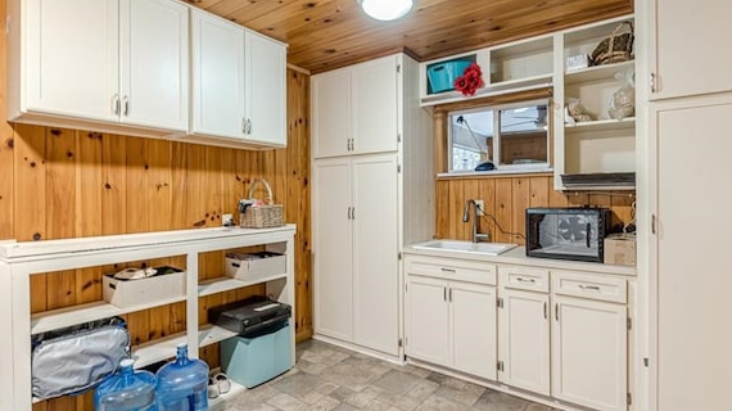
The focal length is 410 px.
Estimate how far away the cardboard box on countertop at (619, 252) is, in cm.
234.4
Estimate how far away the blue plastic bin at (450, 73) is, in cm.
320.1
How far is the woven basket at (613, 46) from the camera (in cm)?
247.6
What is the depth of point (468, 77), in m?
3.002
